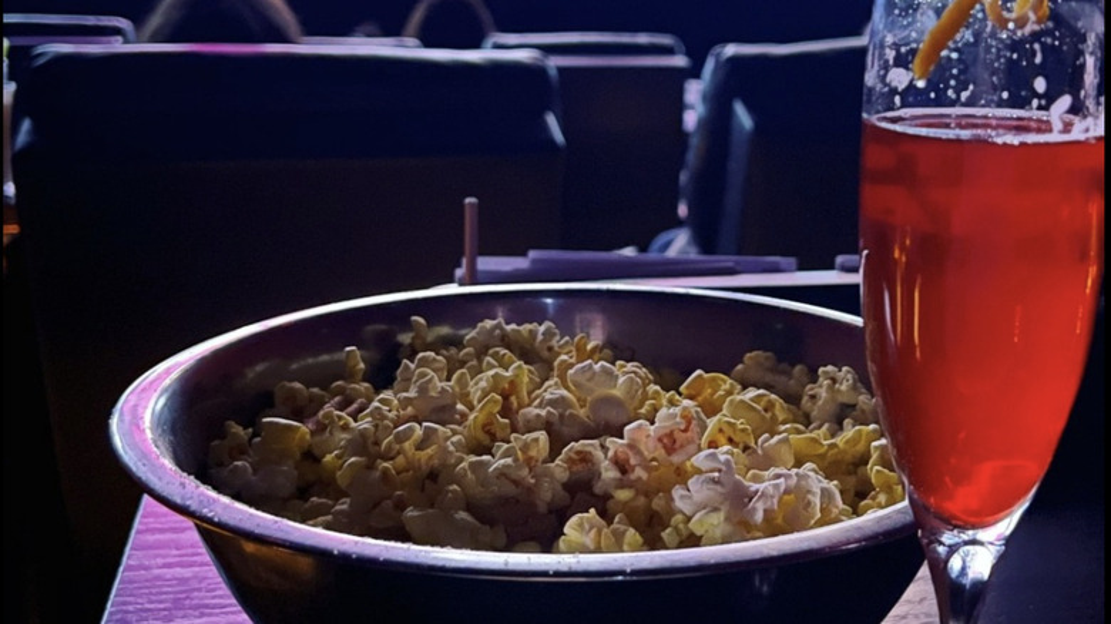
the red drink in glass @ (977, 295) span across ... 0.076 m
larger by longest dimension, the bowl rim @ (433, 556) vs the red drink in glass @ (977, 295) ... The bowl rim
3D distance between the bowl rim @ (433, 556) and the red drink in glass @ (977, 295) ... 0.194 m
